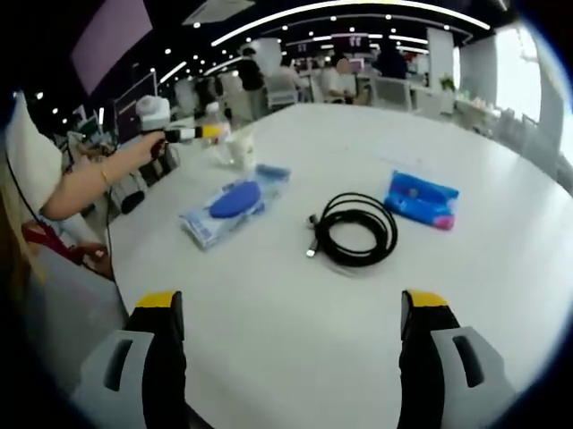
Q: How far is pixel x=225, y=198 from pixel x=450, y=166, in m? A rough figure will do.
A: About 0.54 m.
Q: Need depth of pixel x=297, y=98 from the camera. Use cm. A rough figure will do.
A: Pixel x=297, y=98 sits about 259 cm away.
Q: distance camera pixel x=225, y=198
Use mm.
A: Looks like 353 mm.
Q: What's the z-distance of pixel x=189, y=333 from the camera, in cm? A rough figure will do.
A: Estimated at 17 cm.
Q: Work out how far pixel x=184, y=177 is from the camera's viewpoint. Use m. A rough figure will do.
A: 0.50 m, roughly.
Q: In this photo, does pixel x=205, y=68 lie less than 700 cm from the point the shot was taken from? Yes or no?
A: yes
